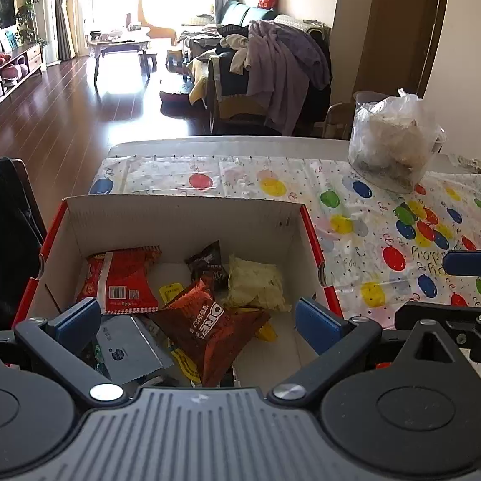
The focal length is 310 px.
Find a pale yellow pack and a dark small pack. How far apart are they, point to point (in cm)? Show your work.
Pale yellow pack: pixel (254, 284), depth ~ 34.3 cm
Dark small pack: pixel (208, 261), depth ~ 36.5 cm
Offset in the image plane ~ 5.6 cm
Depth offset = 36.5 - 34.3 = 2.2 cm
Straight-line distance = sqrt(offset in the image plane**2 + depth offset**2) = sqrt(5.6**2 + 2.2**2) = 6.0 cm
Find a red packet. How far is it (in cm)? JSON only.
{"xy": [121, 278], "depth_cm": 34.1}
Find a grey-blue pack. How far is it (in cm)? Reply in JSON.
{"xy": [129, 346], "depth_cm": 28.5}
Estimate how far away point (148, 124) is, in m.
2.417
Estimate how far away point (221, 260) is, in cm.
40.5
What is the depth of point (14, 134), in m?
2.319
